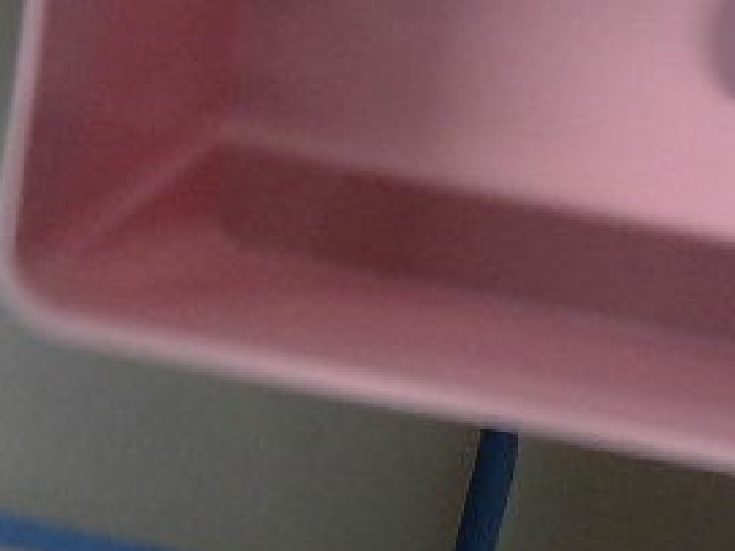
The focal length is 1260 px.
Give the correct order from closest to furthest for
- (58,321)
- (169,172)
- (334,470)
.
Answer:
1. (58,321)
2. (169,172)
3. (334,470)

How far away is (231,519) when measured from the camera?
325 millimetres

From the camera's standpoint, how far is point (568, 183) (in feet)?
0.992

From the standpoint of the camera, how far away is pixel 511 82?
302mm

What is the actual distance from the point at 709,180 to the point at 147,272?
13.3 cm

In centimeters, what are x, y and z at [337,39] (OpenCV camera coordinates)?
(-0.7, -5.7, 30.7)

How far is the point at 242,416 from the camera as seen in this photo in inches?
12.68

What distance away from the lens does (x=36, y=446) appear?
12.99 inches

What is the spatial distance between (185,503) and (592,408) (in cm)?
12.3

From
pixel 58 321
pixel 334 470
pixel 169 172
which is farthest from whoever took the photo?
pixel 334 470

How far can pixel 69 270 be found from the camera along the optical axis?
24.8 centimetres

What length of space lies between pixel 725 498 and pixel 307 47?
151mm

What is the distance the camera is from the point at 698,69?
0.296m

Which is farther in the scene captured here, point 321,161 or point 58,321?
point 321,161

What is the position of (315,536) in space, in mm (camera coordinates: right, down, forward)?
(-13, 66, 322)

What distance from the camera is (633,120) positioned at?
0.981 ft

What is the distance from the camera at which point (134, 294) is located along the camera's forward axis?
255mm

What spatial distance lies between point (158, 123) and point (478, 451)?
0.366ft

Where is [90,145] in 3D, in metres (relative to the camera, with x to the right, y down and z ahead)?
(-0.053, -0.025, 0.249)

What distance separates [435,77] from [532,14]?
28mm

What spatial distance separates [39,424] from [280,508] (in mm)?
65

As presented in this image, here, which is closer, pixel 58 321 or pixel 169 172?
pixel 58 321
